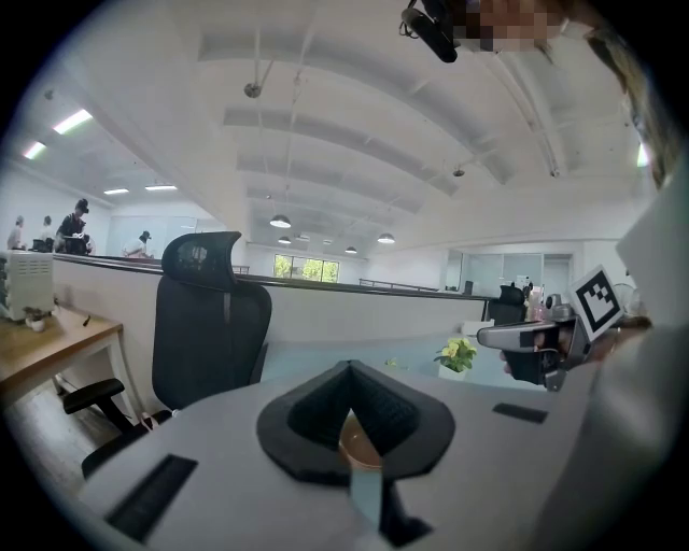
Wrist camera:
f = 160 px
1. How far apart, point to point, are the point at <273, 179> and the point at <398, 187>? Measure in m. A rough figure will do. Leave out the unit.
3.3
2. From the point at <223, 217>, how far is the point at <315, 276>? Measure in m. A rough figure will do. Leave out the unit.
3.4
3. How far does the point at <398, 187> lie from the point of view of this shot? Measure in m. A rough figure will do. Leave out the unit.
3.9
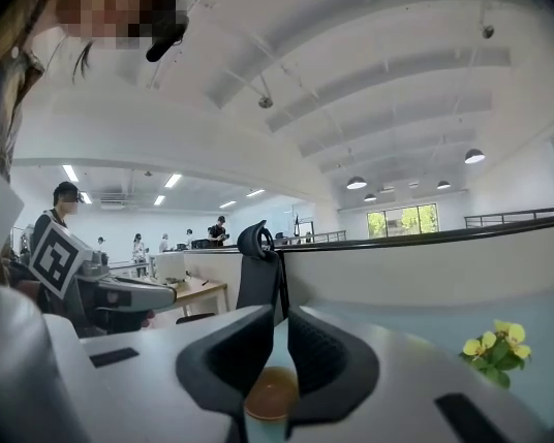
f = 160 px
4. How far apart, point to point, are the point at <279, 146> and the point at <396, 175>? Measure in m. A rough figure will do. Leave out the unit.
4.1
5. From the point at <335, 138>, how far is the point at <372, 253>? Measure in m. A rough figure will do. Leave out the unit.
4.2
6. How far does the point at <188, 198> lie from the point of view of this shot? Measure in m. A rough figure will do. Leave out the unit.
5.0
